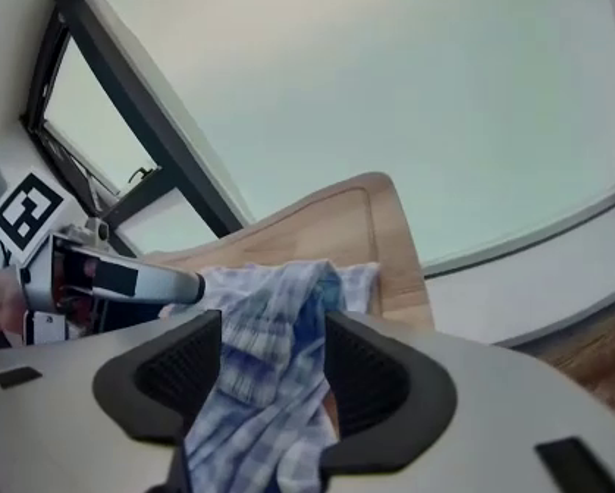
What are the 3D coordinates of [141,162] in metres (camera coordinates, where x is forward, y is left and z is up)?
(0.862, 0.821, 0.395)

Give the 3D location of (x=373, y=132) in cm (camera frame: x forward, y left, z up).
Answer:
(58.0, -19.9, 31.8)

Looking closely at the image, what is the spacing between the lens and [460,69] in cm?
41.8

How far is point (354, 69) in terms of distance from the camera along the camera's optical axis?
1.518ft

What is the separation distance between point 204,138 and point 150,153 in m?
0.200

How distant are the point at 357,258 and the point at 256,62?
1.958 ft

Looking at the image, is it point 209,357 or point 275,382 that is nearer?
point 209,357

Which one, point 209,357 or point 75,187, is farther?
point 75,187

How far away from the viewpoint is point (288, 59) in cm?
45.7

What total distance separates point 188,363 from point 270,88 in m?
0.662

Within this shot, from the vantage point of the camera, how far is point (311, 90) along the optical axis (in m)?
0.513

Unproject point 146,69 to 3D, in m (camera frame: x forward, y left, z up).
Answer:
(0.469, 0.530, 0.574)

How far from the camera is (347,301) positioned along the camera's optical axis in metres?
0.185

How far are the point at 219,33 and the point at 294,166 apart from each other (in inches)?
18.54

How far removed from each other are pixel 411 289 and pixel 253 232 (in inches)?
10.28

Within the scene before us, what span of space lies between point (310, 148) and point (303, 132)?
0.056 meters

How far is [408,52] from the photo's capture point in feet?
1.351

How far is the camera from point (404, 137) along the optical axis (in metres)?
0.575

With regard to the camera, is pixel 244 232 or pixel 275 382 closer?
pixel 275 382

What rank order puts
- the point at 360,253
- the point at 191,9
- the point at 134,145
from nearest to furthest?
the point at 360,253
the point at 191,9
the point at 134,145

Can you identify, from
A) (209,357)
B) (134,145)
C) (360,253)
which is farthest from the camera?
(134,145)

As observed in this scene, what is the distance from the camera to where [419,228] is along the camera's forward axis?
80.0 centimetres

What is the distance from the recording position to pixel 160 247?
109.3 cm
